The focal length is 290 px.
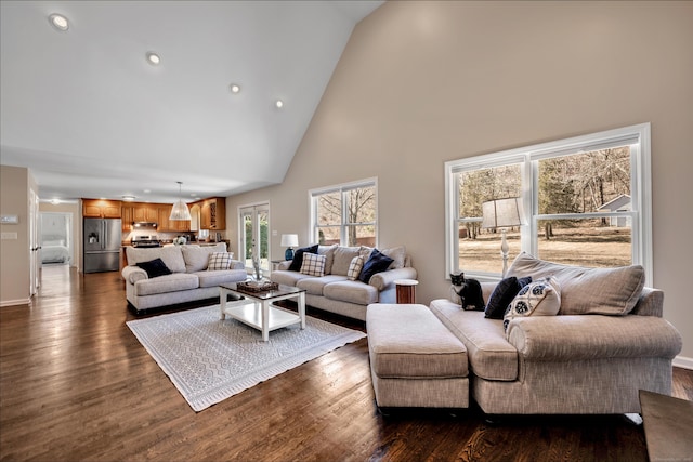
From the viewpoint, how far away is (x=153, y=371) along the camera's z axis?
2418mm

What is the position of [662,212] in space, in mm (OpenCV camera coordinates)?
(2741, -160, 2523)

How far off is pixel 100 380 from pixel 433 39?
511cm

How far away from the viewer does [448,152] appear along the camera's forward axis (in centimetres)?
384

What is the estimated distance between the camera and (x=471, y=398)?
6.47 feet

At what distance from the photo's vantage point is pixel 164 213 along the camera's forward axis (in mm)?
9938

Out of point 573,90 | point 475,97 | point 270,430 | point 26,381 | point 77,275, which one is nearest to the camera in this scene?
point 270,430

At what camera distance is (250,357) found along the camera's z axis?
2.66 metres

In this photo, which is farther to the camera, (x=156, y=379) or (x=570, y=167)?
(x=570, y=167)

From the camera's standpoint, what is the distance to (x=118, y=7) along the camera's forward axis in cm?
310

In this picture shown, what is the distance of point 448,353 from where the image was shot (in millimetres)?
1772

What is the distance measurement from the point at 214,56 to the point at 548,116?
4.19 m

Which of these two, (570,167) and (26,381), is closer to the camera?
(26,381)

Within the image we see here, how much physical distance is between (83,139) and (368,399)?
5026 mm

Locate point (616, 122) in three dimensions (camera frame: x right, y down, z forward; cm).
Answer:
(251, -101, 271)

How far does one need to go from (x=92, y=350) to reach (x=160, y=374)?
3.59ft

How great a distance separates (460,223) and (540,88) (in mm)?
1706

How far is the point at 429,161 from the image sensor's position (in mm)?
4039

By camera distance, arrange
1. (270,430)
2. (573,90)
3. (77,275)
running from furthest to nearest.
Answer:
(77,275) → (573,90) → (270,430)

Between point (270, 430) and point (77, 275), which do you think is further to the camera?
point (77, 275)

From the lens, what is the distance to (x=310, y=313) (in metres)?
4.15

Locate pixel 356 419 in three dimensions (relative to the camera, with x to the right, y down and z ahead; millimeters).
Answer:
(64, 1169, 1803)

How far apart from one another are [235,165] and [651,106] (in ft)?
19.0
